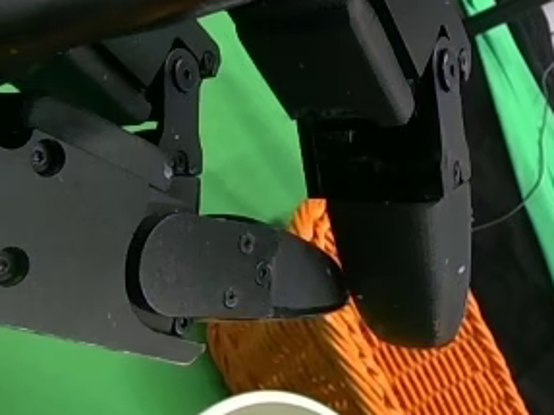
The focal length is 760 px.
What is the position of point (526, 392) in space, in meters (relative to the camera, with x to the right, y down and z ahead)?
(0.336, 0.250, 1.006)

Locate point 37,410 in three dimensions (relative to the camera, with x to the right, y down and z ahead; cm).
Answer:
(-8.5, 7.2, 28.7)

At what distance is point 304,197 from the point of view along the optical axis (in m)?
0.52

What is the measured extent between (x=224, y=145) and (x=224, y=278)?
13.03 inches

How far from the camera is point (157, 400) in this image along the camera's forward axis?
1.126 feet

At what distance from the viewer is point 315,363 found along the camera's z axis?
332 mm

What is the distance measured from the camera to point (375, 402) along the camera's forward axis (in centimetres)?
31.6

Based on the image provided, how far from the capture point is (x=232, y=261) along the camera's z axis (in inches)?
5.46

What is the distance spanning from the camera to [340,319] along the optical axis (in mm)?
313

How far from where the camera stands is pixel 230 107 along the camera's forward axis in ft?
1.59

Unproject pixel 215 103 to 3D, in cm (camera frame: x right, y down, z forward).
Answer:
(-3.7, -6.4, 47.0)

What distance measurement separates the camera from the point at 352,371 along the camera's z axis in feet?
1.03

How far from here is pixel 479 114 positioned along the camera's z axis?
90.5 cm
